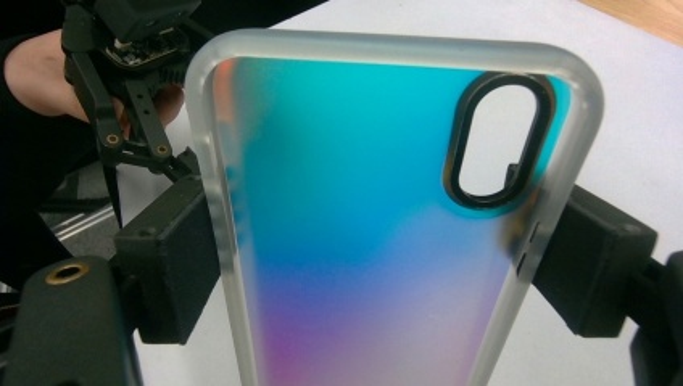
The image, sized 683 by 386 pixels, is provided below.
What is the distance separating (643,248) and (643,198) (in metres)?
0.222

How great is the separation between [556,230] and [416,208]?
0.032 metres

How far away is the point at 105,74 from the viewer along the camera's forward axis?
0.187m

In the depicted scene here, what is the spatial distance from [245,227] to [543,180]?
6.2 cm

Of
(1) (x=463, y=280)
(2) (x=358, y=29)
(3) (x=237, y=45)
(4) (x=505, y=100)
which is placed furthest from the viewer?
(2) (x=358, y=29)

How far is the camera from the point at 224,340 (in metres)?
0.235

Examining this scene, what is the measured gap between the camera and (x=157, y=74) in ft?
0.664

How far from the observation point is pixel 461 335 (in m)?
0.088

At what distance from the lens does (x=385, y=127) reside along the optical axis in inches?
2.38

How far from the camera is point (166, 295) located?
0.216 ft

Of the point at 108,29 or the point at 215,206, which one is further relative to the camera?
the point at 108,29

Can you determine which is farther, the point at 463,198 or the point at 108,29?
the point at 108,29

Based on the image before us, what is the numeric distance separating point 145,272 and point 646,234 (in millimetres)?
91

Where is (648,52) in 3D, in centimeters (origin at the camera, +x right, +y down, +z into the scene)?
(26.5, -12.1, 30.0)

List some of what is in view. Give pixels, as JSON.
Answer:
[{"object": "glossy iridescent blue-to-purple phone case", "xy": [363, 234]}]

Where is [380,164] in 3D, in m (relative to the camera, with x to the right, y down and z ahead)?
(0.007, -0.005, 0.065)

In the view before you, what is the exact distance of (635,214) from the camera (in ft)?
0.740

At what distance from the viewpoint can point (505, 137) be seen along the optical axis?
281 mm
